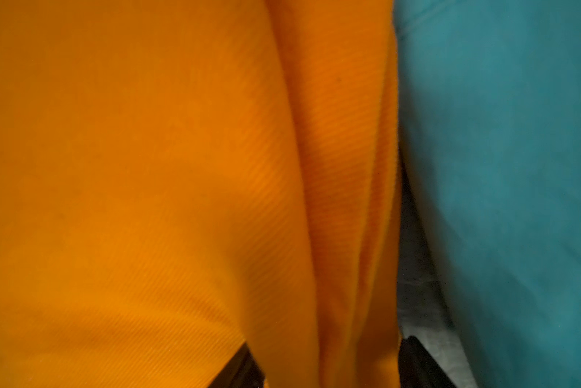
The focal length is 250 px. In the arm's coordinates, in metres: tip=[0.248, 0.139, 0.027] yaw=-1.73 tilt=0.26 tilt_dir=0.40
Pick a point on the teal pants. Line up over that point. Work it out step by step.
Teal pants: at (545, 188)
Going straight down, the gripper lands at: (328, 355)
Gap right in the image ≈ 0.056 m
Gap up in the image ≈ 0.064 m
Image right, in the arm's axes = (cos(yaw), sin(yaw)) = (cos(-1.73), sin(-1.73)) = (-0.159, -0.987)
Image up, in the arm's axes = (-sin(yaw), cos(yaw)) = (0.987, -0.159)
Move = gap right · image right + gap up · image up = 0.056 · (-0.159, -0.987) + 0.064 · (0.987, -0.159) = (0.054, -0.065) m
Target = tip + move = (0.248, 0.139) + (0.054, -0.065) = (0.302, 0.074) m
Length of the move = √(0.054² + (-0.065)²) = 0.085 m
Lined up before moving (within 0.02 m)? 0.085 ≥ 0.02, so no
